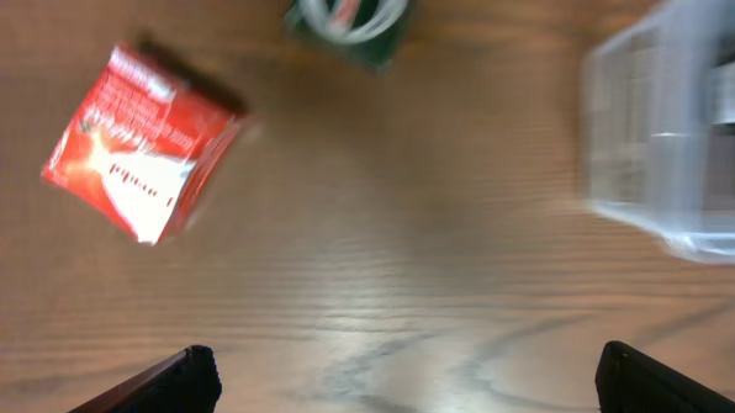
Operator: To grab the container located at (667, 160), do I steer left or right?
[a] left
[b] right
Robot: [b]
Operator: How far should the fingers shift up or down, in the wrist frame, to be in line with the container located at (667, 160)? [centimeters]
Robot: 1.7cm up.
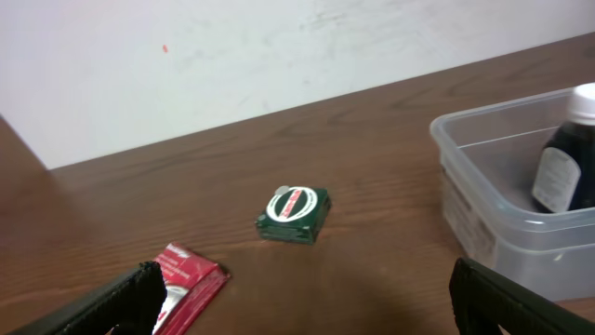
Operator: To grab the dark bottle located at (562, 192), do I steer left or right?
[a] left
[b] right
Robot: [b]
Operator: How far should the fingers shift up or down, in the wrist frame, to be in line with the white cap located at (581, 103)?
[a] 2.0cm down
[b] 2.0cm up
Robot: [b]
